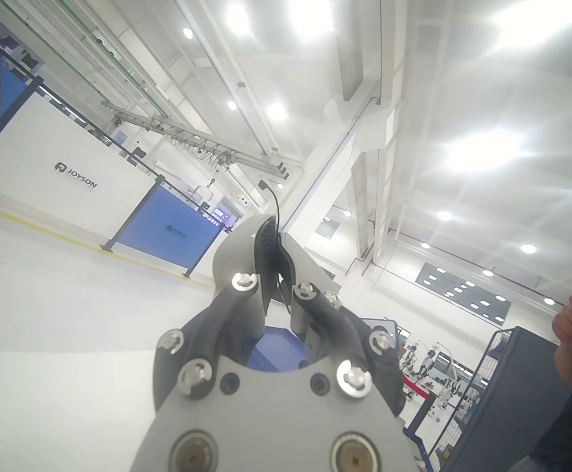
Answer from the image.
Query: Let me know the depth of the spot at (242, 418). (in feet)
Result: 0.2
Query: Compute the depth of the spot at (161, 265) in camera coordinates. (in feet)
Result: 11.4
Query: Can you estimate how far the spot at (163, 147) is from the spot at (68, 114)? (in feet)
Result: 10.3
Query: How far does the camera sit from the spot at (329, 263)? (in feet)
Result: 25.0
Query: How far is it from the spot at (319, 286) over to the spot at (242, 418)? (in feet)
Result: 0.2
